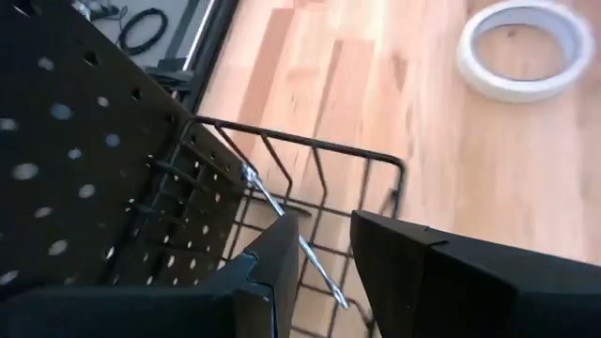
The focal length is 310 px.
In terms of distance to the camera, which is greater: the point at (495, 66) or the point at (289, 27)?
[1] the point at (289, 27) [2] the point at (495, 66)
Answer:
[1] the point at (289, 27)
Is it more than 0.08 m from the camera to the point at (84, 144)?
[1] No [2] Yes
Answer:
[2] Yes
If I'm looking through this camera, how far away is the point at (178, 189)?
[1] 0.198 m [2] 0.320 m [3] 0.515 m [4] 0.829 m
Answer:
[1] 0.198 m
the depth at the point at (352, 199)?
[1] 0.194 m [2] 0.274 m
Answer:
[2] 0.274 m
What is the depth value of the point at (212, 190)?
[1] 0.234 m [2] 0.123 m
Answer:
[1] 0.234 m
Where along the depth axis is the point at (385, 117), counting from the camera?
[1] 0.293 m [2] 0.147 m [3] 0.074 m
Answer:
[1] 0.293 m
I want to know how far the point at (84, 144) is from the point at (289, 27).
[1] 0.286 m [2] 0.508 m
Answer:
[1] 0.286 m
